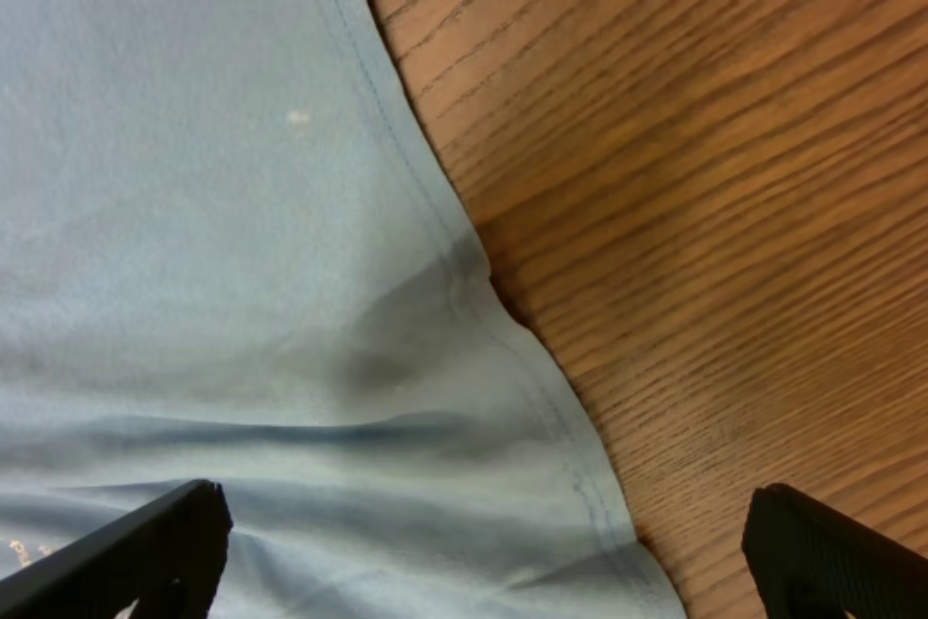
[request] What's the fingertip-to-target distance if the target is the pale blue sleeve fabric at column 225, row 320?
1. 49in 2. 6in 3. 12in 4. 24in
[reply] 2
